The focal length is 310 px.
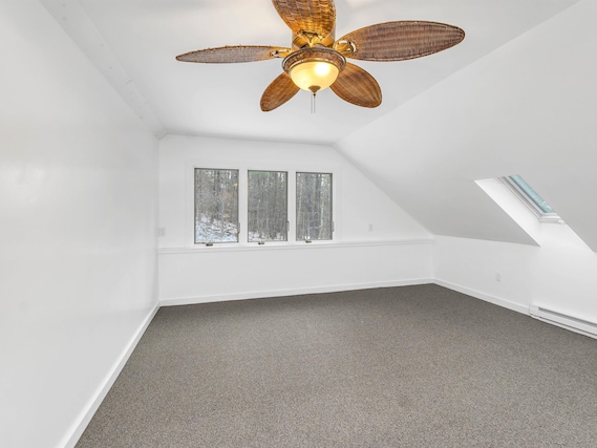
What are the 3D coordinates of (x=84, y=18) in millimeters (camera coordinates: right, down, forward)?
(-1096, -1053, 1617)

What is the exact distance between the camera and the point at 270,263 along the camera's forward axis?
4.34 meters

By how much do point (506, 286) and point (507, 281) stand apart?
69mm

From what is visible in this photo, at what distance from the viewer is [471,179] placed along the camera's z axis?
3306 mm

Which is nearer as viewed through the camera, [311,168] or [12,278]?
[12,278]

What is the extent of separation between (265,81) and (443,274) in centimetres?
406

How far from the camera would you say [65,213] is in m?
1.56

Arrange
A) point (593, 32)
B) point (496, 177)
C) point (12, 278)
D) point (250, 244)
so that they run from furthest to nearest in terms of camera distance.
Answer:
1. point (250, 244)
2. point (496, 177)
3. point (593, 32)
4. point (12, 278)

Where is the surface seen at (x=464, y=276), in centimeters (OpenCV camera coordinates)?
(241, 76, 453)

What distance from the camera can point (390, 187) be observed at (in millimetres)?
4562

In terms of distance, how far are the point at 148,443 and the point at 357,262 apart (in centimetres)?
355

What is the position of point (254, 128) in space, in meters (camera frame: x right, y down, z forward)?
(-0.51, -1.11, 3.66)

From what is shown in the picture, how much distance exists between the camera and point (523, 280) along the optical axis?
12.1ft

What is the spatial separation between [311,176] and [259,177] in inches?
30.1

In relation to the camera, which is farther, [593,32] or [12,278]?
[593,32]

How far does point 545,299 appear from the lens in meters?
3.46

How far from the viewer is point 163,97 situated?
274 cm

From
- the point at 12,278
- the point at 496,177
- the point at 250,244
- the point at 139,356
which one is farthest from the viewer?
the point at 250,244

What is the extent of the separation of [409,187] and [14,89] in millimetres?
3970

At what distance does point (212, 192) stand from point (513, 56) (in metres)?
3.44

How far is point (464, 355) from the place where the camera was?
102 inches

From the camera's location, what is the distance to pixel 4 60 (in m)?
1.15

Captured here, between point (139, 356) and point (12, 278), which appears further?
point (139, 356)
